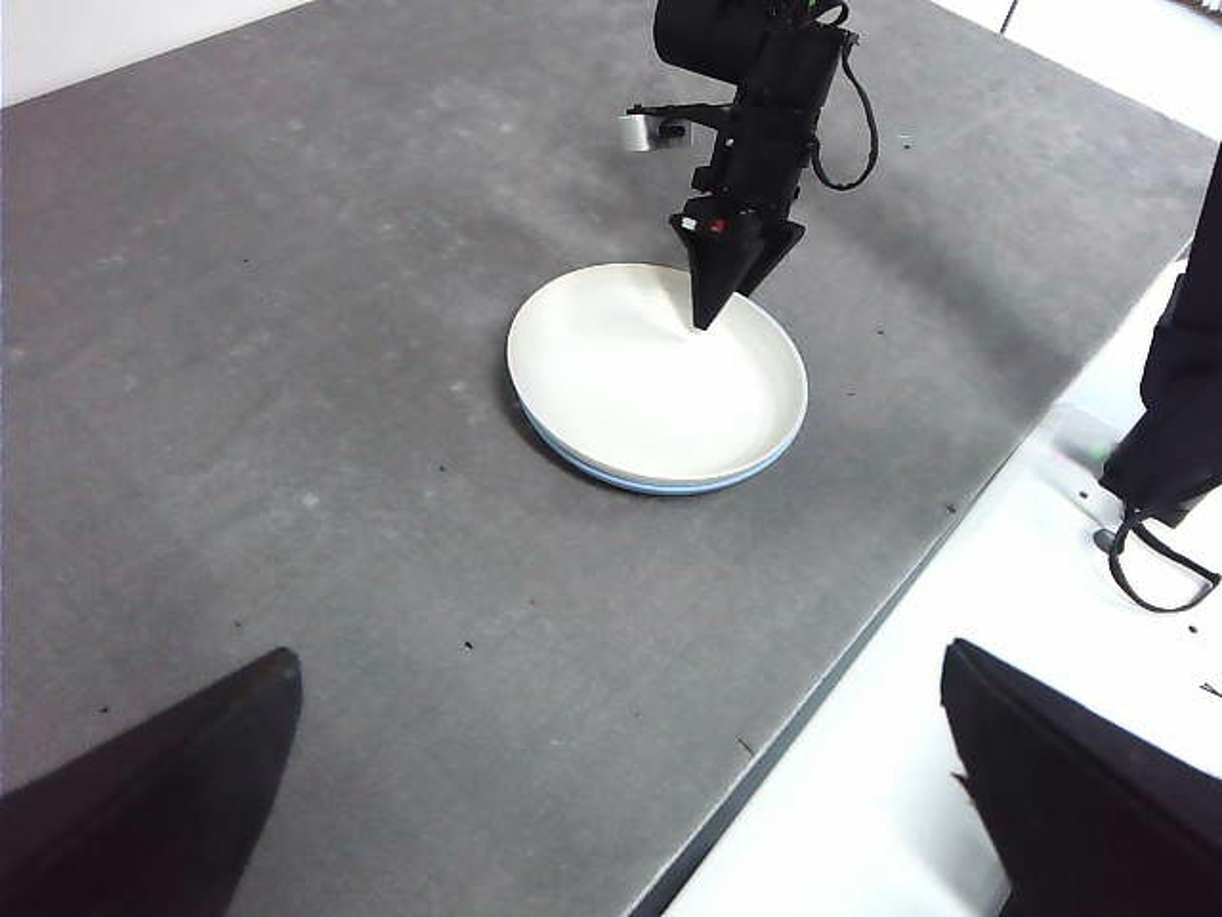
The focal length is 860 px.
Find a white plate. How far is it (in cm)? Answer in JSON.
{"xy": [646, 400], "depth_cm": 58.6}
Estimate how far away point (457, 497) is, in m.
0.535
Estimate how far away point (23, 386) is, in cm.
55.3
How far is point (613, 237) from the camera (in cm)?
70.0
